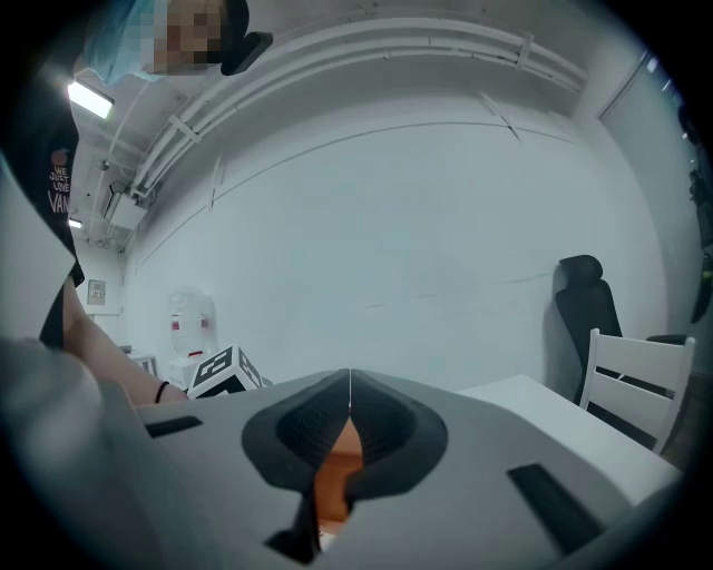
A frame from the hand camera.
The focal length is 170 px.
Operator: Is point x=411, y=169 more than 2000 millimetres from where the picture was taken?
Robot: no
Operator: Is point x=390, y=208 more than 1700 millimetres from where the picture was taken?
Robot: no
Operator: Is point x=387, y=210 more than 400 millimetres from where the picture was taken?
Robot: yes
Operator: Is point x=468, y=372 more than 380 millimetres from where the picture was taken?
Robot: yes
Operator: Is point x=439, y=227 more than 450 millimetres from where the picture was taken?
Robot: yes
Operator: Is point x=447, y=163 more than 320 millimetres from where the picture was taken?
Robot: yes
